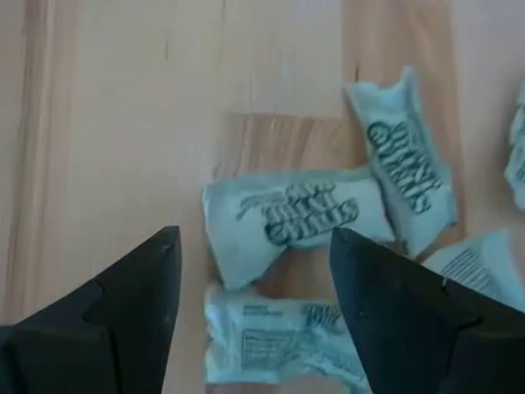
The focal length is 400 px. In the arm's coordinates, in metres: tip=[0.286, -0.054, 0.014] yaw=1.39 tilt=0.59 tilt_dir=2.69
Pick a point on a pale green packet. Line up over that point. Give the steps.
Pale green packet: pixel (274, 212)
Going straight down, the gripper lands at: (257, 245)
Offset right in the image ≈ 0.005 m
Offset up in the image ≈ 0.009 m
Image right, in the arm's axes = (cos(yaw), sin(yaw)) = (cos(1.39), sin(1.39)) = (0.180, 0.984)
Image up, in the arm's axes = (-sin(yaw), cos(yaw)) = (-0.984, 0.180)
Move = offset right * image right + offset up * image up = 0.005 * (0.180, 0.984) + 0.009 * (-0.984, 0.180) = (-0.008, 0.007) m
Target = tip + move = (0.286, -0.054) + (-0.008, 0.007) = (0.278, -0.047) m
Distance to move = sqrt((-0.008)^2 + 0.007^2) = 0.011 m
Lined up before the move (within 0.02 m)? 0.011 < 0.02, so yes
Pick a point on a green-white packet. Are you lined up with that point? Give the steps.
Green-white packet: pixel (411, 170)
Going straight down, the gripper lands at: (257, 245)
Offset right in the image ≈ 0.053 m
Offset up in the image ≈ 0.024 m
Image right, in the arm's axes = (cos(yaw), sin(yaw)) = (cos(1.39), sin(1.39)) = (0.180, 0.984)
Image up, in the arm's axes = (-sin(yaw), cos(yaw)) = (-0.984, 0.180)
Move = offset right * image right + offset up * image up = 0.053 * (0.180, 0.984) + 0.024 * (-0.984, 0.180) = (-0.014, 0.056) m
Target = tip + move = (0.286, -0.054) + (-0.014, 0.056) = (0.272, 0.002) m
Distance to move = sqrt((-0.014)^2 + 0.056^2) = 0.058 m
Lined up (within 0.02 m)? 0.058 >= 0.02, so no
